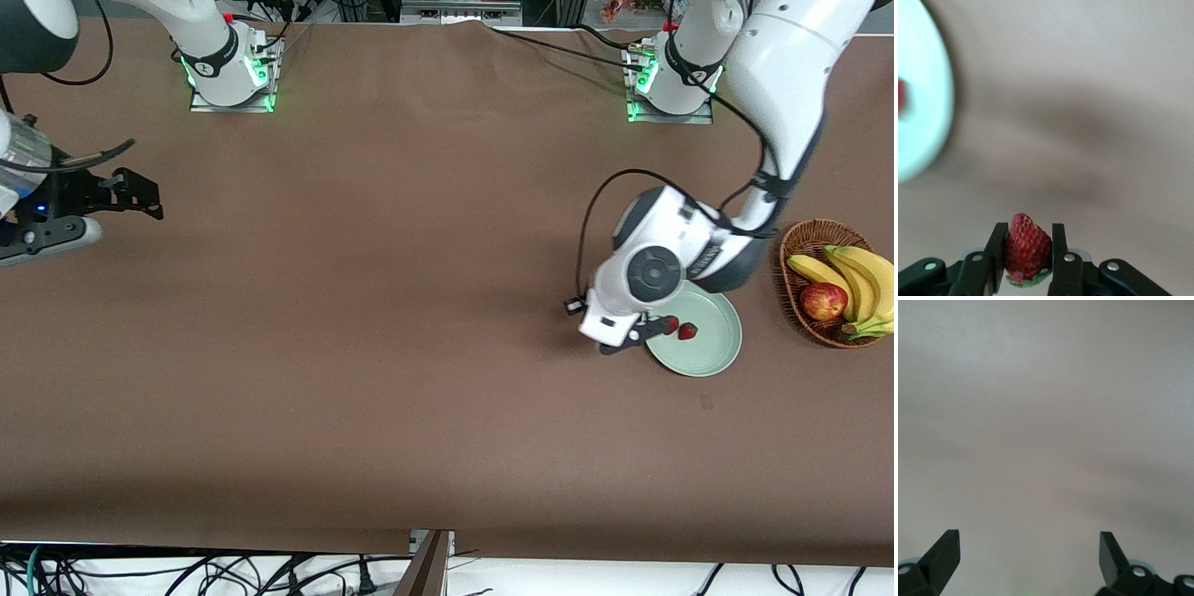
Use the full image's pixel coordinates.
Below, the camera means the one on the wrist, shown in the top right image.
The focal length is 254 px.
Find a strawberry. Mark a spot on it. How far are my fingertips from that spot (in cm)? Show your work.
Where the fingertips would meet: at (1029, 237), depth: about 16.4 cm
Strawberry: at (1024, 247), depth: about 13.4 cm
Ahead = object depth - fingertip depth = 13.4 - 16.4 = -3.0 cm
Right of the fingertips: about 0.0 cm
Down from the fingertips: about -0.6 cm
Total distance = sqrt(ahead^2 + right^2 + down^2) = sqrt((-3.0)^2 + 0.0^2 + (-0.6)^2) = 3.1 cm
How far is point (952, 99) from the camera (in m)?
0.225
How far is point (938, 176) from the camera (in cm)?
25.2
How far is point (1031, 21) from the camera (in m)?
0.197
